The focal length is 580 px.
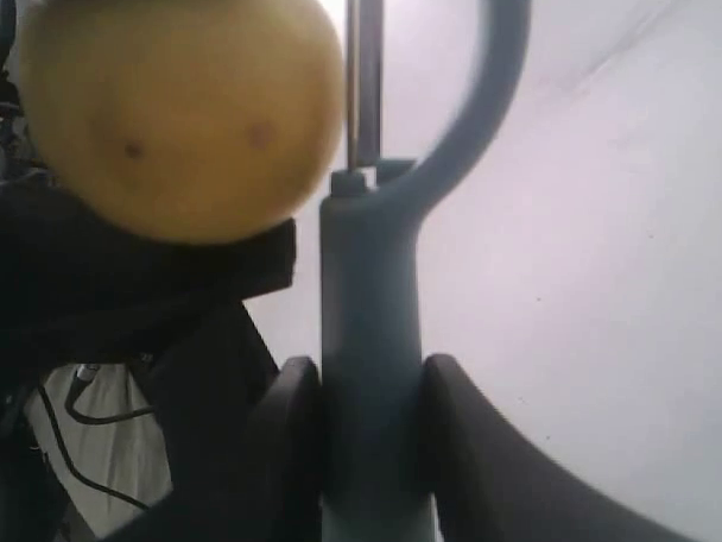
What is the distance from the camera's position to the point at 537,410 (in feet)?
0.819

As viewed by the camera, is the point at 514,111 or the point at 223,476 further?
the point at 514,111

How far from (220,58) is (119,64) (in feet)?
0.040

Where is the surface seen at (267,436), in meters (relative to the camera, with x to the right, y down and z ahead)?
(-0.014, 0.025, 0.090)

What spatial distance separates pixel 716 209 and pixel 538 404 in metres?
0.102

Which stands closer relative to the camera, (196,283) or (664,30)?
(196,283)

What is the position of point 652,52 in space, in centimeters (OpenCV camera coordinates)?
(12.1, -9.1, 24.3)

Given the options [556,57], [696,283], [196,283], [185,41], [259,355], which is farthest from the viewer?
[259,355]

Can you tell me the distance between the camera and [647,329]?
0.227 m

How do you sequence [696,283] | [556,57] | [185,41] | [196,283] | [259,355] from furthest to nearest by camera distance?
[259,355] > [556,57] > [696,283] > [196,283] > [185,41]

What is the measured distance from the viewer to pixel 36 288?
0.342ft

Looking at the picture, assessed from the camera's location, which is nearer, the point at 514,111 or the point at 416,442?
the point at 416,442

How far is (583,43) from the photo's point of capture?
264mm

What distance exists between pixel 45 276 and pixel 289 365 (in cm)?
4.7

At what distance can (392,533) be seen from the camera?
106 mm

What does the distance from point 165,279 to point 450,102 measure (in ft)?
0.780

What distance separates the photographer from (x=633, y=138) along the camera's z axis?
0.243 metres

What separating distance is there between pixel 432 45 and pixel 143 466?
28.07 inches

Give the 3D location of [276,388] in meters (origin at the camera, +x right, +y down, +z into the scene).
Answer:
(-0.015, 0.021, 0.106)

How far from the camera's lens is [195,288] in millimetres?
104

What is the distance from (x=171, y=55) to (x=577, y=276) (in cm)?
21.3

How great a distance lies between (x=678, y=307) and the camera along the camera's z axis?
22.2 cm

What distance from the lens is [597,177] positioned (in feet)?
0.818
